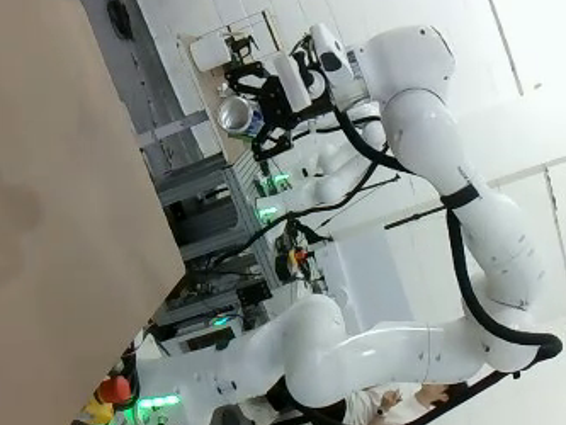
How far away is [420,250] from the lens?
459.3cm

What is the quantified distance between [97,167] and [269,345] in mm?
407

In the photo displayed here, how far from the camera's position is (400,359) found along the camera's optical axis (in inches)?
37.20

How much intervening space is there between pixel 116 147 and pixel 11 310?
0.474 metres

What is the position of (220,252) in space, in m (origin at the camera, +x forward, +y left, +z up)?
(2.894, 0.297, -0.186)

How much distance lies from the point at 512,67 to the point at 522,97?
23.6 cm

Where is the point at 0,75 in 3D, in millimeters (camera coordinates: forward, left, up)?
(725, 358, 186)

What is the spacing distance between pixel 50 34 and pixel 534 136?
4.085 meters

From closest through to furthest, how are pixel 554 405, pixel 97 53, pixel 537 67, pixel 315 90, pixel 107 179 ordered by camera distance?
pixel 315 90, pixel 107 179, pixel 97 53, pixel 554 405, pixel 537 67

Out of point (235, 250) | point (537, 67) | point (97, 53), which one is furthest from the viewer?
point (537, 67)

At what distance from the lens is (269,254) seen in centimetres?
280.4

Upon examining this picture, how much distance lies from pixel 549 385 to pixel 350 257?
6.667 ft

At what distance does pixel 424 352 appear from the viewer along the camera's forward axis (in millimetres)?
942

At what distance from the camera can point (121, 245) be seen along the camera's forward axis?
93.1 centimetres

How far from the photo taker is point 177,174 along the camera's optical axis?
3199 millimetres

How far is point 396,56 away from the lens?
79.3cm

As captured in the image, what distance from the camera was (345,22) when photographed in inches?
171.15

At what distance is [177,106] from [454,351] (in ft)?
13.326

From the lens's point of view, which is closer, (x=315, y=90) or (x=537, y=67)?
(x=315, y=90)

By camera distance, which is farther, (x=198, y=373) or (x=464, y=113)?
(x=464, y=113)

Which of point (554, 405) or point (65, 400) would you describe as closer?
point (65, 400)

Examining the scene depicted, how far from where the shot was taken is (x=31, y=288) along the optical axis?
661mm

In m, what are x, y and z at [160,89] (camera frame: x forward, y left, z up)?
(4.460, 0.895, 0.933)
